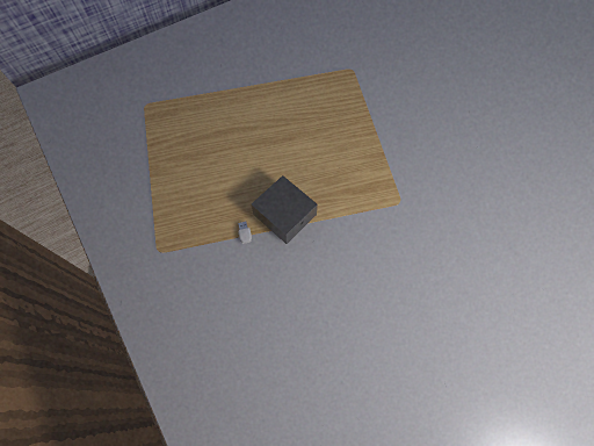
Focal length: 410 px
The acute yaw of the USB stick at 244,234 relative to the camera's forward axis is 14 deg.
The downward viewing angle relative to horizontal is 66 deg.
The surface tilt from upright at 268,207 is 90 deg.
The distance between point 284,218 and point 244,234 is 7 cm.
